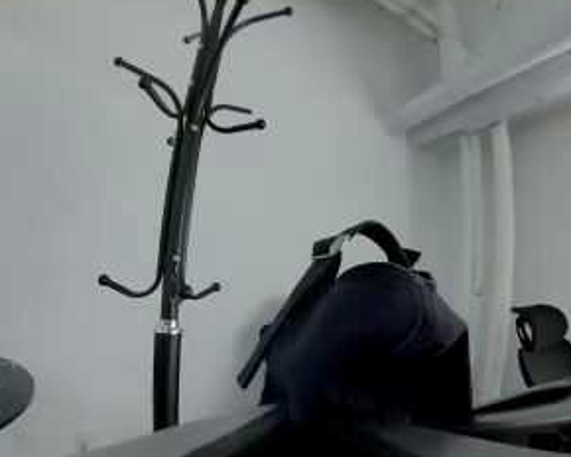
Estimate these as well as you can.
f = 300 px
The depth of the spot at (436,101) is 1.41m.
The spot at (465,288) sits 1.33m from the camera.
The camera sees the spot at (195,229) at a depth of 1.16m.
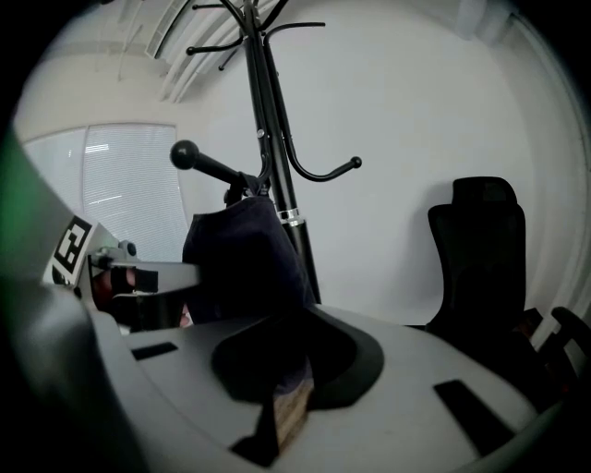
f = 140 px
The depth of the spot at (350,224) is 0.77m.
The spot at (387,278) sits 0.73m from the camera.
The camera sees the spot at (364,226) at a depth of 0.73m.
